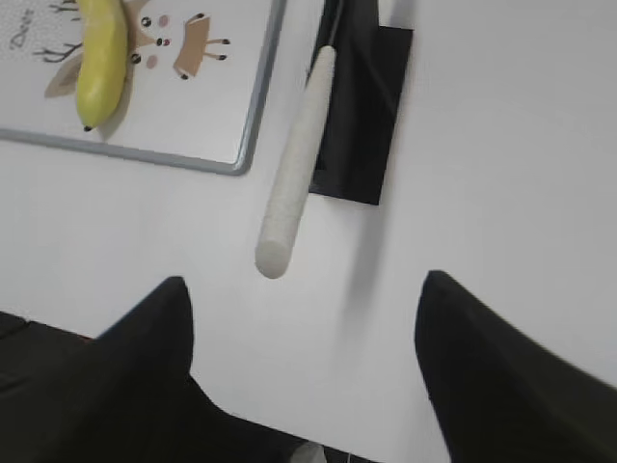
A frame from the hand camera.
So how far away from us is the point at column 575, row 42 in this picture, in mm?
382 mm

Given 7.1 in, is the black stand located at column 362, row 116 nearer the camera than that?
no

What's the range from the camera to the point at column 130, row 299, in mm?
401 mm

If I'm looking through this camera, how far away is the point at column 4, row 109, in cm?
46 cm

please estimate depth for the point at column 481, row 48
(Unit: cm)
39 cm

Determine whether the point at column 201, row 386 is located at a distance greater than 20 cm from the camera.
yes

